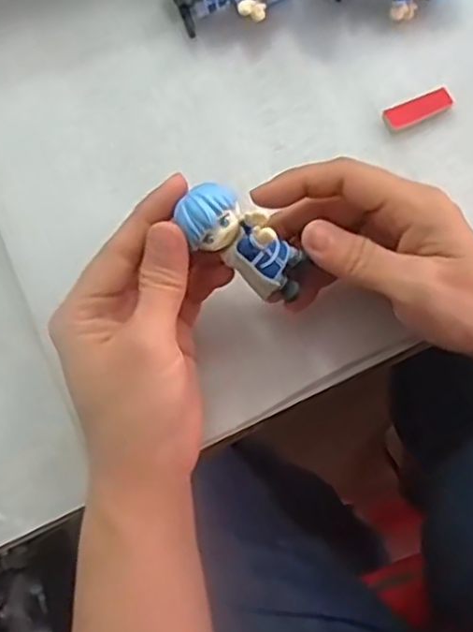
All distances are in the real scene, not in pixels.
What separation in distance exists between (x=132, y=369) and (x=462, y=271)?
0.14 m

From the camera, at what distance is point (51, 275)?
0.35 m

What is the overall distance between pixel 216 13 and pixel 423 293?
208mm

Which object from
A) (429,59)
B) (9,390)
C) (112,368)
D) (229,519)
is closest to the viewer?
(112,368)

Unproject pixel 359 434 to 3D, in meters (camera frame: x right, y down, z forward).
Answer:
(0.149, 0.144, 0.844)

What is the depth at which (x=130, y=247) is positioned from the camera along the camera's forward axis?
0.29 meters

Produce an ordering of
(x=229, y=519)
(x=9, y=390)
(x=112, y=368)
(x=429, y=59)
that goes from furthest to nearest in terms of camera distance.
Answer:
1. (x=229, y=519)
2. (x=429, y=59)
3. (x=9, y=390)
4. (x=112, y=368)

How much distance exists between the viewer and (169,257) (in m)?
0.29

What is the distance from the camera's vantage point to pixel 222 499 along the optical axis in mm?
523

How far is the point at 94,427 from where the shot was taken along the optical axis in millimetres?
281

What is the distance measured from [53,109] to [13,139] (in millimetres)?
27

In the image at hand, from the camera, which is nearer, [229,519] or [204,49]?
[204,49]

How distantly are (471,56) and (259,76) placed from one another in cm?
11.7

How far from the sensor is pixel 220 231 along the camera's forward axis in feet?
0.94

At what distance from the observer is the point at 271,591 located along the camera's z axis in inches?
19.48

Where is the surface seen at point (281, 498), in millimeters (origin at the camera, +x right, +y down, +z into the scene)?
(39, 155, 597)

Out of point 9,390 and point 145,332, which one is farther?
point 9,390

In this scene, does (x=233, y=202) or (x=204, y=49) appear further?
(x=204, y=49)

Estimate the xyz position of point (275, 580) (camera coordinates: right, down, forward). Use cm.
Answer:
(2.8, 18.9, 50.2)

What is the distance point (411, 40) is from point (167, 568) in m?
0.30

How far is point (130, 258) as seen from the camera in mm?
292

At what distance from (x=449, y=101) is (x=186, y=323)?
0.609ft

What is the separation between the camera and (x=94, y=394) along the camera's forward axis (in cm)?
28.1
